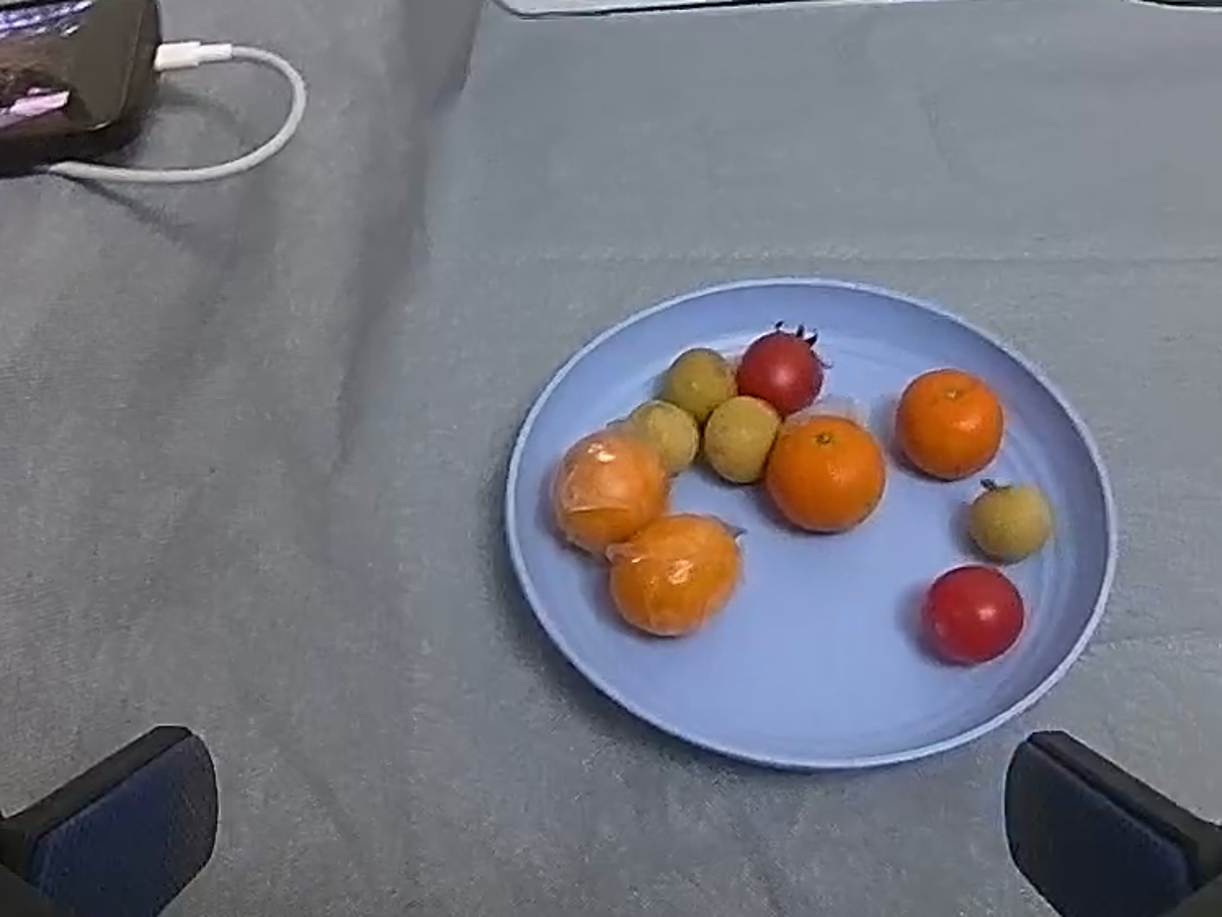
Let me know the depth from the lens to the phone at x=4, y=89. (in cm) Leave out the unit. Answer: 31.2
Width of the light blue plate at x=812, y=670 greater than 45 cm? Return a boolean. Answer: False
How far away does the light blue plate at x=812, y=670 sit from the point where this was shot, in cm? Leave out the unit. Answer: 37.2
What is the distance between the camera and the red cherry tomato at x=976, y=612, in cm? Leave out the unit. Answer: 36.0
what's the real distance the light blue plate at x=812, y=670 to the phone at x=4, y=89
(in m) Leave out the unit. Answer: 0.302
